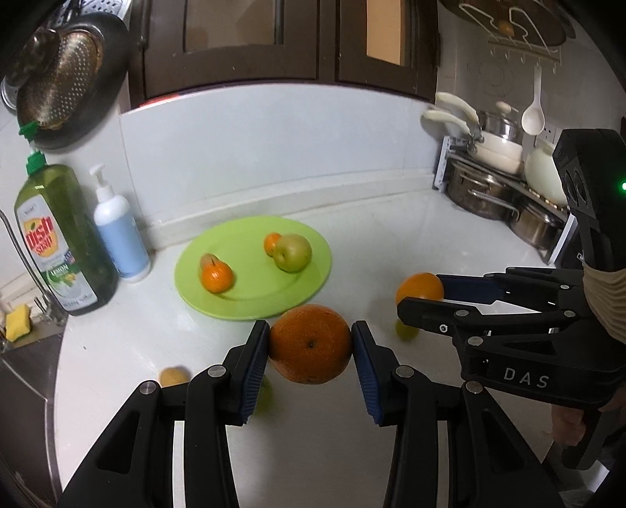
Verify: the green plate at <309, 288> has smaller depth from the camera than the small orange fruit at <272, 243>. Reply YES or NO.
YES.

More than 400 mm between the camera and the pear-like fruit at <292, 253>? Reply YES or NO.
NO.

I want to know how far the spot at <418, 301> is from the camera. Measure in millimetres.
133 mm.

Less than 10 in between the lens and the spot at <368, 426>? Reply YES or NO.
YES.

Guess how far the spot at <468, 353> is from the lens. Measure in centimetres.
7.5 cm.

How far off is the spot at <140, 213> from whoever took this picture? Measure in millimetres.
332 mm.

